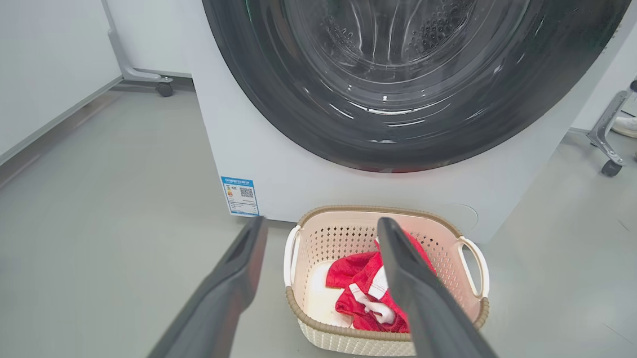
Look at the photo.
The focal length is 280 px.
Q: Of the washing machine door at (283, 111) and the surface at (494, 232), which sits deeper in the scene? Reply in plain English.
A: The surface at (494, 232) is more distant.
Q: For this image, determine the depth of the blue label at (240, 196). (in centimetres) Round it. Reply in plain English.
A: 59cm.
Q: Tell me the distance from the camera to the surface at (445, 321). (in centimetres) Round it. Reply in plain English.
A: Estimated at 6cm.
